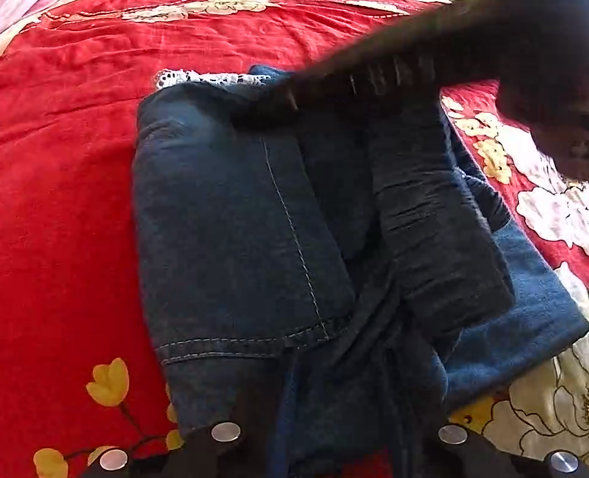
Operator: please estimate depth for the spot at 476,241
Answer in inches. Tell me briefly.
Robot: It's 4.4 inches away.
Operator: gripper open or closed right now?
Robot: Looks open, jaws apart
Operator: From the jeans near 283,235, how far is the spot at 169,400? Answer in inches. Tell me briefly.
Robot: Looks like 3.0 inches.
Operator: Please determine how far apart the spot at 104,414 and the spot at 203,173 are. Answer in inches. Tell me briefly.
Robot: About 4.0 inches apart.
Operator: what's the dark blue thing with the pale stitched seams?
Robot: It's a folded denim garment, most likely jeans.
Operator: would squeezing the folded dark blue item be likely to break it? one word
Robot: No
